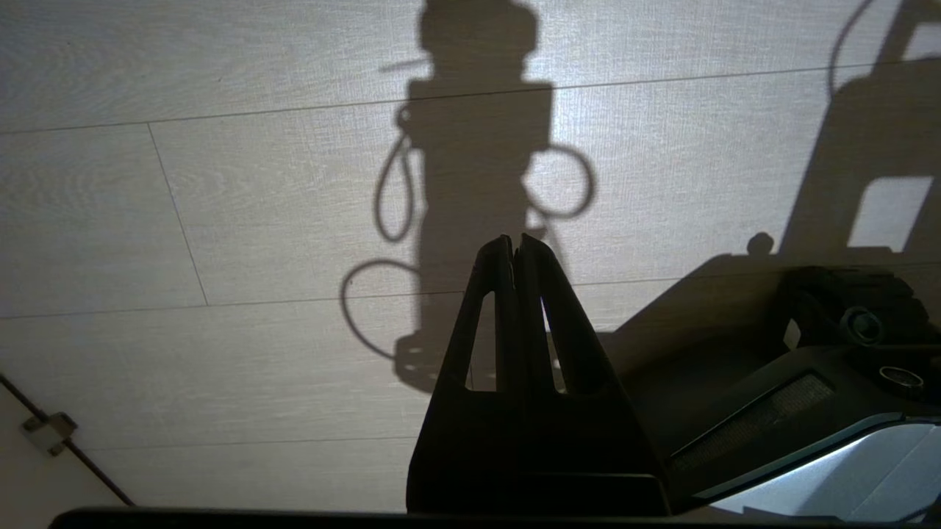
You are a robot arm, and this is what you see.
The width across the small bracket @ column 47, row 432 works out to 1.8 inches.
